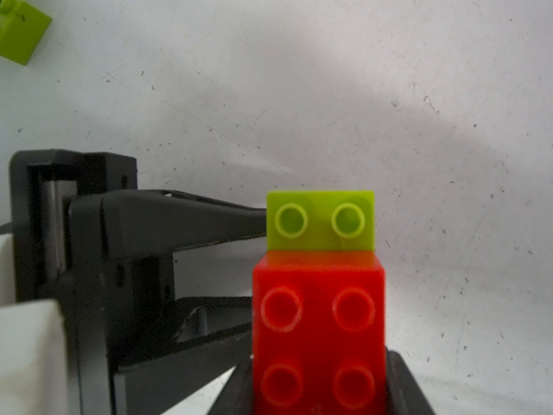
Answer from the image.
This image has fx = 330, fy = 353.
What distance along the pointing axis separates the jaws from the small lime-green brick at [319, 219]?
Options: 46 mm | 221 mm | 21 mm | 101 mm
21 mm

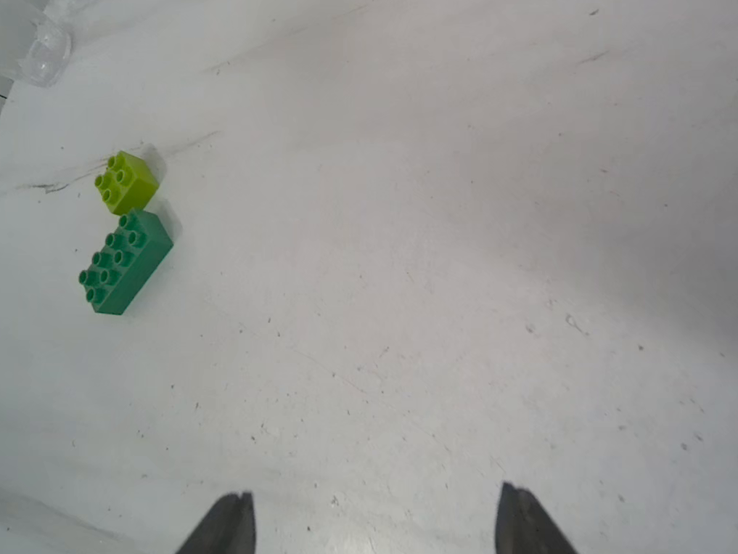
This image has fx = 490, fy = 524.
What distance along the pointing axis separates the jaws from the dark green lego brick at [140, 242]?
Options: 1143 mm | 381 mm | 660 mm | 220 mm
220 mm

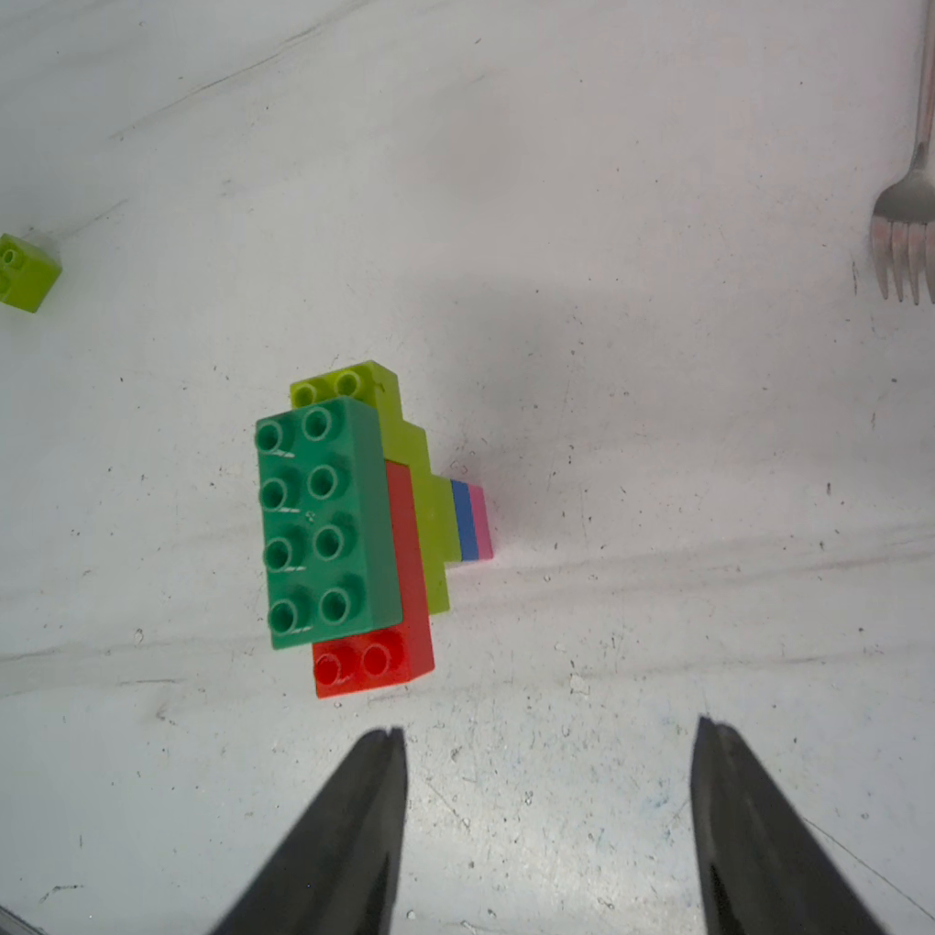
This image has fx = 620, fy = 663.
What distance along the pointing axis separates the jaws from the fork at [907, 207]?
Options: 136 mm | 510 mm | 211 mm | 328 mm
211 mm

